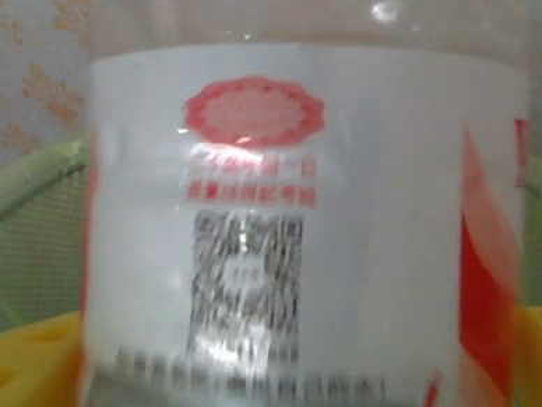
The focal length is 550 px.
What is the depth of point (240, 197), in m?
0.063
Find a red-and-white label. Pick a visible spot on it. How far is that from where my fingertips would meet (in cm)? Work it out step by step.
Where the fingertips would meet: at (320, 332), depth ~ 9.3 cm
Red-and-white label: at (305, 221), depth ~ 6.2 cm
Forward = object depth - fingertip depth = 6.2 - 9.3 = -3.1 cm
Right of the fingertips ~ -0.2 cm
Down from the fingertips ~ -2.4 cm
Total distance = sqrt(forward**2 + right**2 + down**2) = sqrt((-3.1)**2 + (-0.2)**2 + (-2.4)**2) = 3.9 cm
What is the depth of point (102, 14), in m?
0.306
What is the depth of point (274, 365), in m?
0.060
